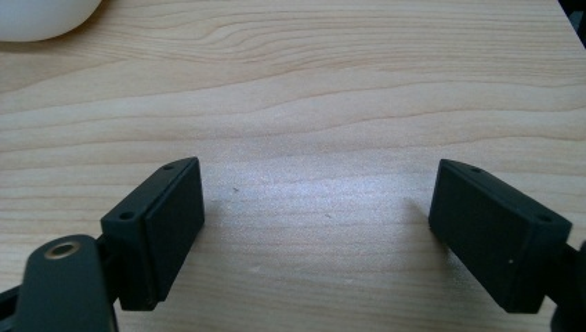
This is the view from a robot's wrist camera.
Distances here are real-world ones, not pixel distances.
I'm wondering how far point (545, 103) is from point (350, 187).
96 mm
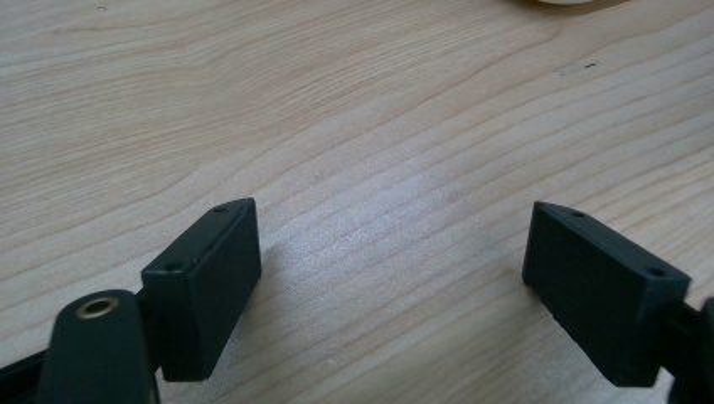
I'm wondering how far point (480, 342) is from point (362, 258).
40 mm
